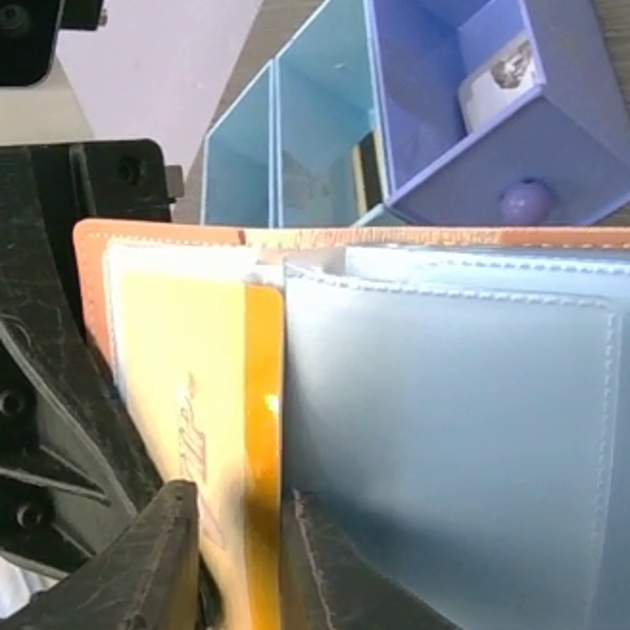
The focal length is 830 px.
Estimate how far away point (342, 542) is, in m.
0.111
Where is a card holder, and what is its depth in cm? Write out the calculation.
Pixel: (450, 383)
Edge pixels: (282, 438), (611, 471)
Span in the image = sqrt((611 - 282)^2 + (471 - 438)^2) = 331 px
Actual span: about 5.1 cm
Distance from the camera = focal length * actual span / span in the image = 830 * 5.1 / 331 = 12.8 cm
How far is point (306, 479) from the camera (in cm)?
13.8
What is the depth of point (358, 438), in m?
0.129
